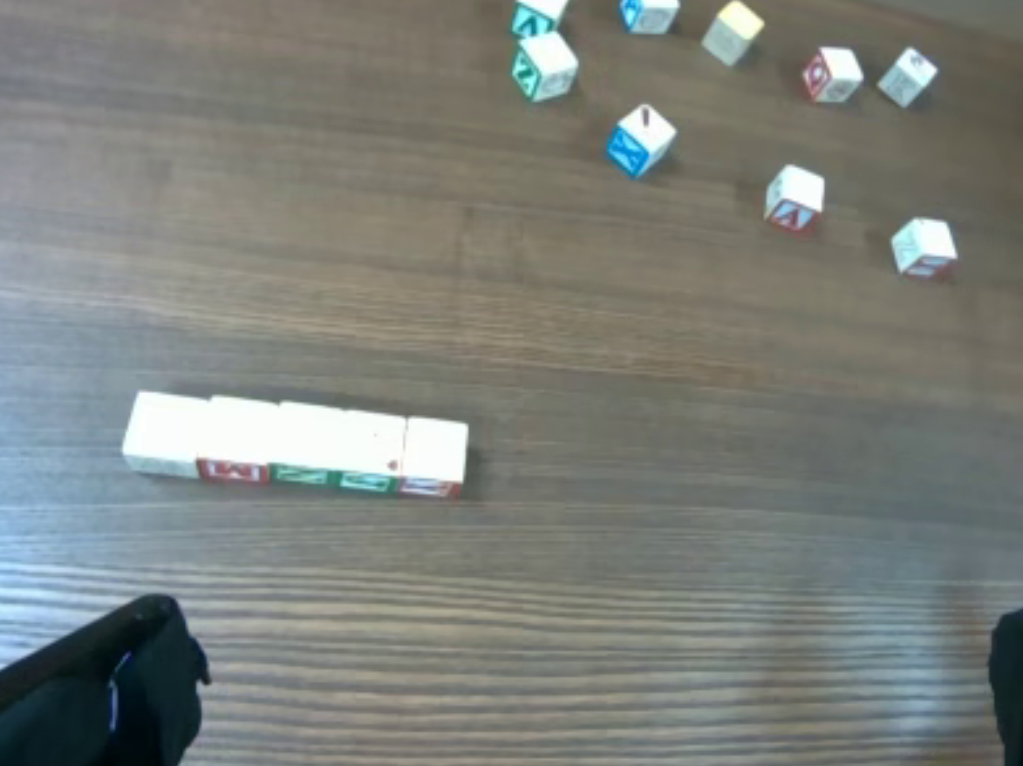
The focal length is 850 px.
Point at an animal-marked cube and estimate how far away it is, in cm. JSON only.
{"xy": [644, 137], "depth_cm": 54.7}
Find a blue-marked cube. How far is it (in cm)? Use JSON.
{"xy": [545, 64], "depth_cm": 54.6}
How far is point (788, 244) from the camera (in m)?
0.59
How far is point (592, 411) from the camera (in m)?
0.48
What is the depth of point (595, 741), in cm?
40.8
